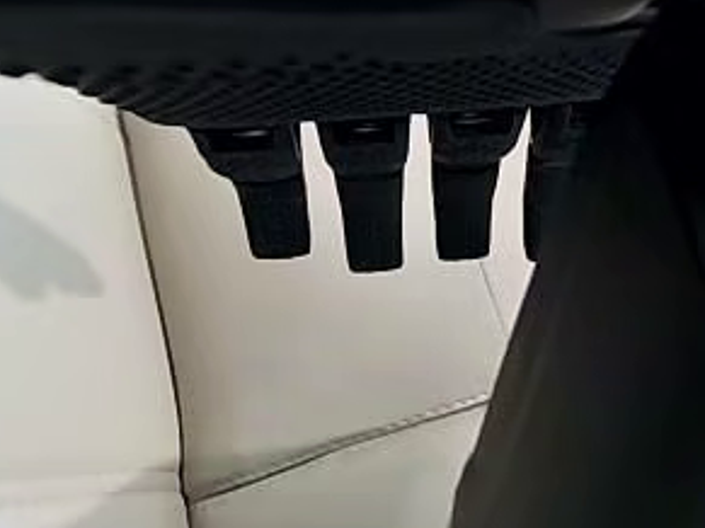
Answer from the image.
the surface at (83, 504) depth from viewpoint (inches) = 13.8
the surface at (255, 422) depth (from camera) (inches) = 15.8
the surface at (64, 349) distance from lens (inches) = 14.3
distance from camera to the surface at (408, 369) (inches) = 15.3
